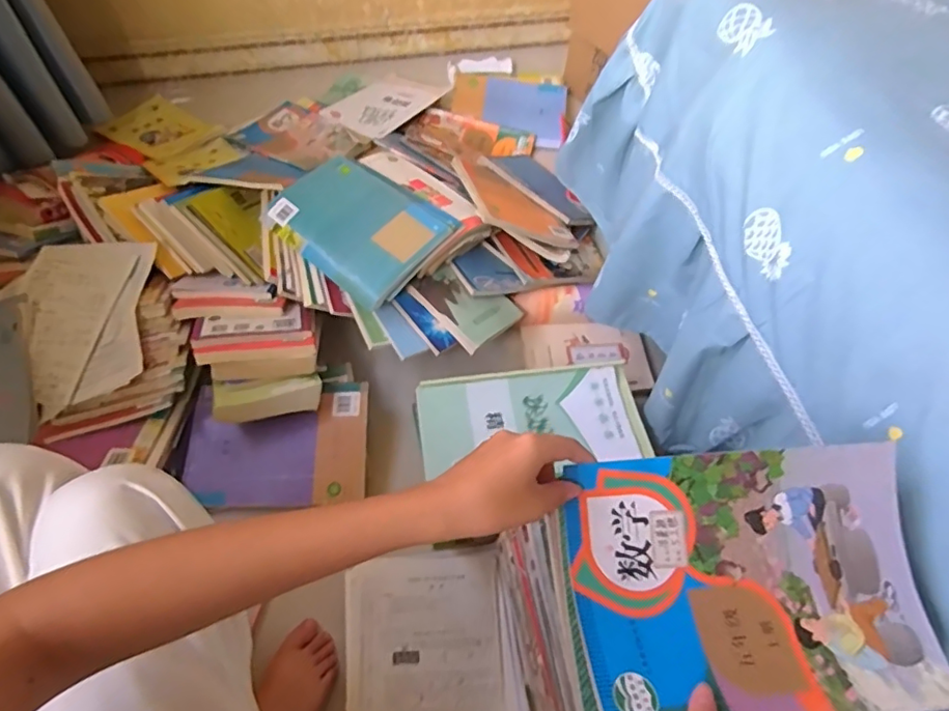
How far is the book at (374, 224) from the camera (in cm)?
92.3
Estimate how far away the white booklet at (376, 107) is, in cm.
131.8
